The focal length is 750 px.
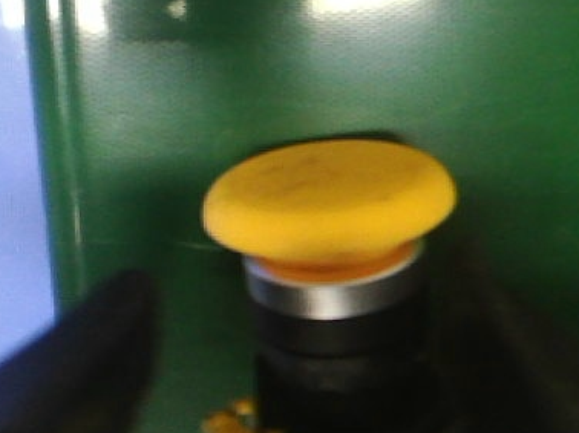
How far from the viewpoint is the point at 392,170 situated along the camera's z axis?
0.412 ft

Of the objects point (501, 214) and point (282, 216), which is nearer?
point (282, 216)

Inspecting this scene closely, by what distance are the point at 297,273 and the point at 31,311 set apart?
4.77 inches

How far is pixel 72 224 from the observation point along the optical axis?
139 mm

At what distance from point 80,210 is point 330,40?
5.5 centimetres

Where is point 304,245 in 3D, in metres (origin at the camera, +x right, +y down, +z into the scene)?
(0.002, 0.004, 0.116)

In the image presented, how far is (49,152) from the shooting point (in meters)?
0.136

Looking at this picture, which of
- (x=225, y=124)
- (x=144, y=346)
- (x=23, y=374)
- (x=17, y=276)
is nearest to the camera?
(x=23, y=374)

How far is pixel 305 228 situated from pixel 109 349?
0.111ft

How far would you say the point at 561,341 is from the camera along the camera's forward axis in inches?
3.86

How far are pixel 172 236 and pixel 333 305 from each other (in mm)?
38

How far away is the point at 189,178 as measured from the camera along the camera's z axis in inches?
5.39

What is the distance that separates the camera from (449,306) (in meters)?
0.124

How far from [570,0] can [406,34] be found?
30 mm

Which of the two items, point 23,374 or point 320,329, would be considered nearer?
point 23,374

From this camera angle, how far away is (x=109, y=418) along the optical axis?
0.334 feet

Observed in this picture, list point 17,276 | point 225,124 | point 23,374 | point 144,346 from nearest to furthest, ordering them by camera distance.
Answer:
1. point 23,374
2. point 144,346
3. point 225,124
4. point 17,276

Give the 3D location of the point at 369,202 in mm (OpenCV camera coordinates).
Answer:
(13, -2, 118)

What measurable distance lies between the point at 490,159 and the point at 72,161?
0.250ft

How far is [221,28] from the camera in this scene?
0.421 ft

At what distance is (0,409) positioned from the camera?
0.276 ft

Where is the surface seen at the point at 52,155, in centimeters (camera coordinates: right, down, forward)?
(-4.3, -1.1, 13.6)
